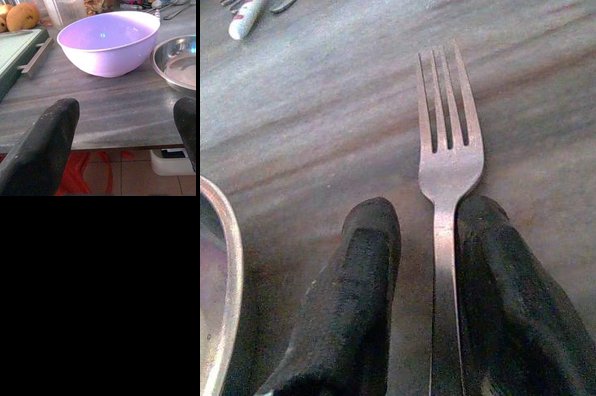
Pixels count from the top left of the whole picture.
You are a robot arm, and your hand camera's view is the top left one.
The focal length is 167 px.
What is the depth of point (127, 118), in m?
0.182
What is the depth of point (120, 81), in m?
0.230
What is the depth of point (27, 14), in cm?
45.0
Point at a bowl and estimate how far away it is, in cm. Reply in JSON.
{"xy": [108, 41], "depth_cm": 27.5}
